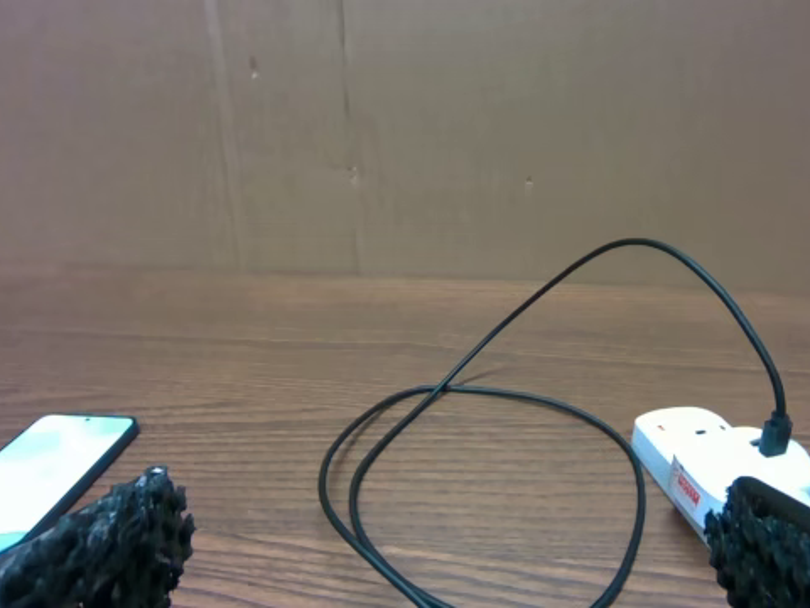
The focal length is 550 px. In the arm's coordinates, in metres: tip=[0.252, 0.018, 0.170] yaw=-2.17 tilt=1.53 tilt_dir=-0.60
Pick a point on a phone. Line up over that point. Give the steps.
Phone: at (4, 505)
Going straight down, the gripper lands: below the picture
Gap right in the picture ≈ -0.269 m
Gap up in the picture ≈ 0.161 m
Picture right, in the arm's axes = (cos(yaw), sin(yaw)) = (cos(-2.17), sin(-2.17)) = (-0.564, -0.826)
Picture up, in the arm's axes = (-sin(yaw), cos(yaw)) = (0.826, -0.564)
Move = gap right × picture right + gap up × picture up = -0.269 × (-0.564, -0.826) + 0.161 × (0.826, -0.564) = (0.285, 0.131) m
Target = tip + move = (0.252, 0.018) + (0.285, 0.131) = (0.537, 0.149) m
Length of the move = √(0.285² + 0.131²) = 0.314 m
Lined up before the move (within 0.02 m)? 0.314 ≥ 0.02, so no
